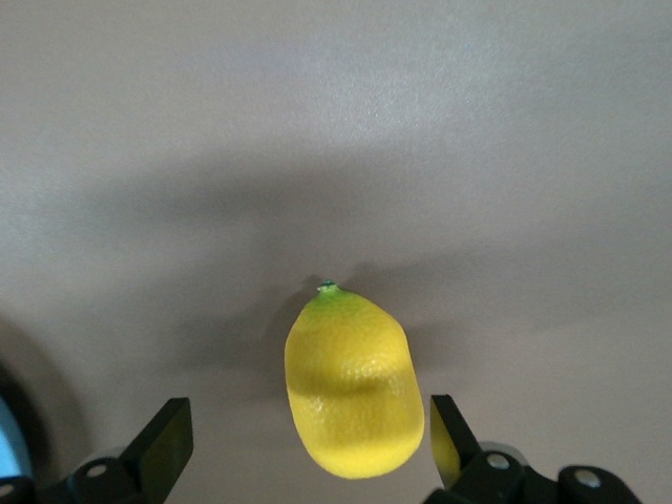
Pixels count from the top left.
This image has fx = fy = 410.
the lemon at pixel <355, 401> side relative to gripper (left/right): right
